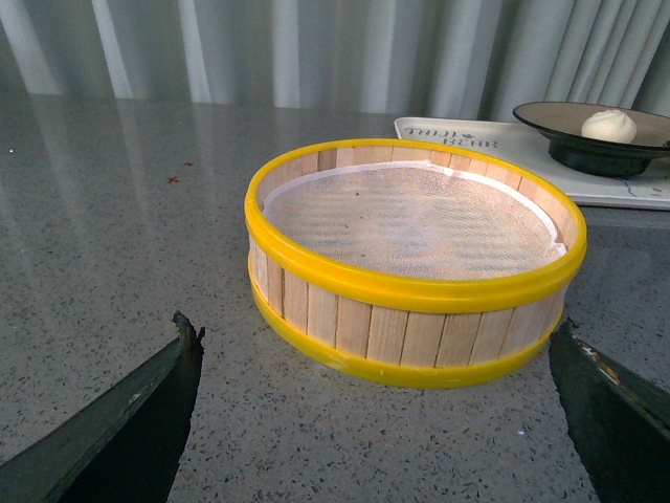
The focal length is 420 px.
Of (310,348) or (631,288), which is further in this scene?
(631,288)

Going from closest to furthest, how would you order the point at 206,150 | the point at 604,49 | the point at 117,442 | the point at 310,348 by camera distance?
the point at 117,442 < the point at 310,348 < the point at 206,150 < the point at 604,49

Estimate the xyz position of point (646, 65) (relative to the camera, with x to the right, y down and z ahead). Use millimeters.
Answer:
(500, -307, 664)

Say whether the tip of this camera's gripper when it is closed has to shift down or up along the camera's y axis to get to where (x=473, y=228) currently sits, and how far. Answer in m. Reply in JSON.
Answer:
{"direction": "up", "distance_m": 0.043}

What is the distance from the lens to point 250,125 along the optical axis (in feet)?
2.086

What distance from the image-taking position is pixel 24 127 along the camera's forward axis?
574mm

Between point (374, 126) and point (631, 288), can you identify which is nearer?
point (631, 288)

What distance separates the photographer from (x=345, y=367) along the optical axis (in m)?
0.226

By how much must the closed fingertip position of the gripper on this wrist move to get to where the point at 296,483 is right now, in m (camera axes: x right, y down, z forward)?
(-0.025, 0.075, 0.076)

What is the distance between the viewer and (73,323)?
0.254 m

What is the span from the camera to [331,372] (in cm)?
23.1

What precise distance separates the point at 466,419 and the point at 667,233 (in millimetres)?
334

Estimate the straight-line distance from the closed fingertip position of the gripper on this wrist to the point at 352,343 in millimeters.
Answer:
117

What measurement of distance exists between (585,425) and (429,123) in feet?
2.147

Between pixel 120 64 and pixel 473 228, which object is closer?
pixel 473 228

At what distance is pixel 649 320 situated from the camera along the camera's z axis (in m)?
0.285

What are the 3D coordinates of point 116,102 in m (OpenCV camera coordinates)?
(-0.374, -0.267, 0.713)

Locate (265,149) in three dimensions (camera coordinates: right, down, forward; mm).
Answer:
(-89, -140, 541)

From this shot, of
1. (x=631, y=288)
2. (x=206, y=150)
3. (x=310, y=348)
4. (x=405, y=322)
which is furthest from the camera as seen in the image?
(x=206, y=150)

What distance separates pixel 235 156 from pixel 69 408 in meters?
0.365

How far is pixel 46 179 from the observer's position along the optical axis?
43.1 centimetres

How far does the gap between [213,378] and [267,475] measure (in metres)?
0.063

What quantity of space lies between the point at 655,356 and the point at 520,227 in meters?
0.117

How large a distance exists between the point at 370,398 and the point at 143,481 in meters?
0.156

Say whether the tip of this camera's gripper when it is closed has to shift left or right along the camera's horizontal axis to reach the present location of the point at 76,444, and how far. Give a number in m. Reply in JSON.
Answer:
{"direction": "left", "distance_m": 0.048}

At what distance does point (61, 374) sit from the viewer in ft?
0.722

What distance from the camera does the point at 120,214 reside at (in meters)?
0.375
